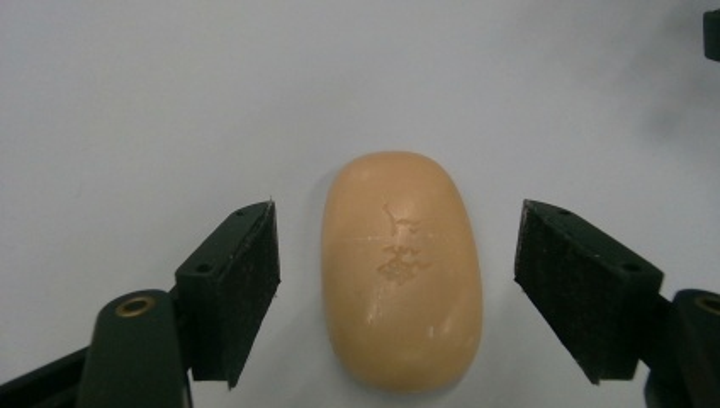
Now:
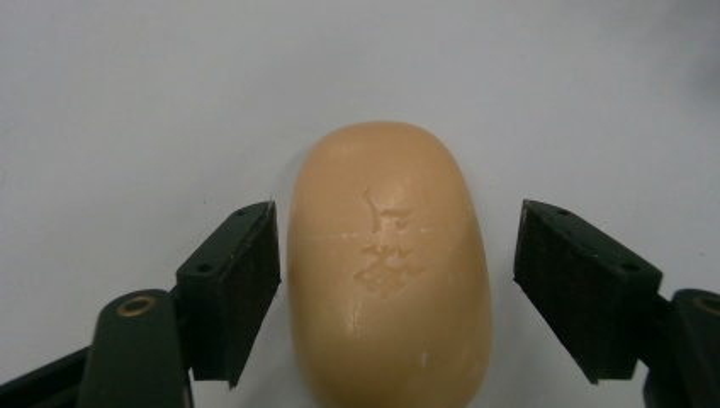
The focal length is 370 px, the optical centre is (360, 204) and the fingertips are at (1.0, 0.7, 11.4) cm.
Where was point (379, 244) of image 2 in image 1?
[396, 245]
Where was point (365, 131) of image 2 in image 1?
[383, 158]
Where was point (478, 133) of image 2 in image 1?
[473, 162]
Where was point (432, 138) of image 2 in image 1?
[435, 165]
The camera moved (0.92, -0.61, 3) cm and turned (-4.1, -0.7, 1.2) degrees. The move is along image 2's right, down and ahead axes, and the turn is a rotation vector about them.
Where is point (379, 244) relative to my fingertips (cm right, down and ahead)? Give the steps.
In image 1: (396, 245)
Lens distortion: small
With the camera's turn undone = (396, 245) rotated by (4.1, 0.7, -1.2) degrees = (401, 218)
Shift in y = 218 - 244 = -26 px
Pixels from centre = 218 - 204 = 14 px
Depth = (focal length × move down - pixels from centre × move ahead) / shift = (370 × (-0.61) - 14 × 3) / (-26) = (-225.7 - 42) / (-26) = -267.7 / (-26) = 10.3 cm
Right of the camera = (x - centre x) × depth / focal length = (379 - 360) × 10.3 / 370 = 0.5 cm
Down from the camera = (y - centre y) × depth / focal length = (244 - 204) × 10.3 / 370 = 1.1 cm
From the fingertips = (right, down, depth) - fingertips = (0.5, 1.1, 10.3) - (1.0, 0.7, 11.4) = (-0.5, 0.4, -1.1) cm
Between the fingers? yes
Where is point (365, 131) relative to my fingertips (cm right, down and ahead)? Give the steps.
In image 1: (383, 158)
Lens distortion: small
With the camera's turn undone = (383, 158) rotated by (4.1, 0.7, -1.2) degrees = (387, 130)
Shift in x = 387 - 365 = 22 px
Pixels from centre = 387 - 360 = 27 px
Depth = (focal length × move right - pixels from centre × move ahead) / shift = (370 × 0.92 - 27 × 3) / 22 = (340.4 - 81) / 22 = 259.4 / 22 = 11.8 cm
Right of the camera = (x - centre x) × depth / focal length = (365 - 360) × 11.8 / 370 = 0.2 cm
Down from the camera = (y - centre y) × depth / focal length = (131 - 204) × 11.8 / 370 = -2.3 cm
From the fingertips = (right, down, depth) - fingertips = (0.2, -2.3, 11.8) - (1.0, 0.7, 11.4) = (-0.8, -3.0, 0.4) cm
Between the fingers? no
